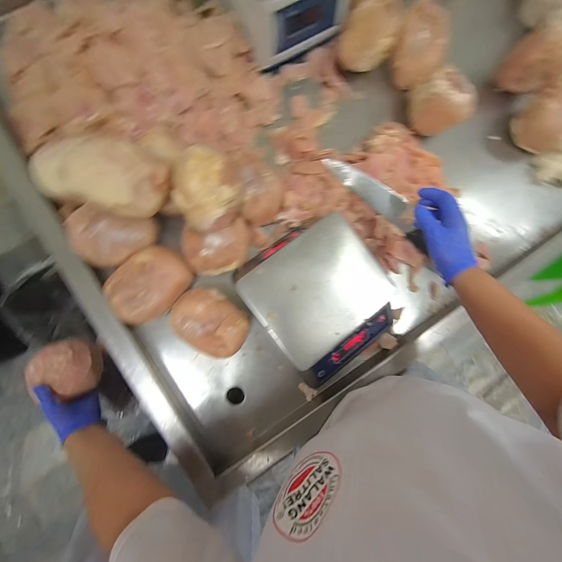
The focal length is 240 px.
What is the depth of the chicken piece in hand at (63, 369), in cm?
49.4
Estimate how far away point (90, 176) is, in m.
0.361
